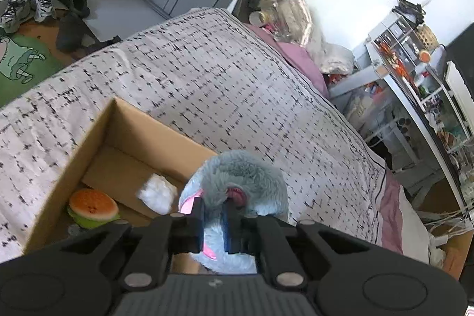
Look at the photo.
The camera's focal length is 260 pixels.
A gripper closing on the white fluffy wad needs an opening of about 46 millimeters.
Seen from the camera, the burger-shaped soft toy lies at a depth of 256 millimeters.
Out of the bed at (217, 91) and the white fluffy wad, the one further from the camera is the bed.
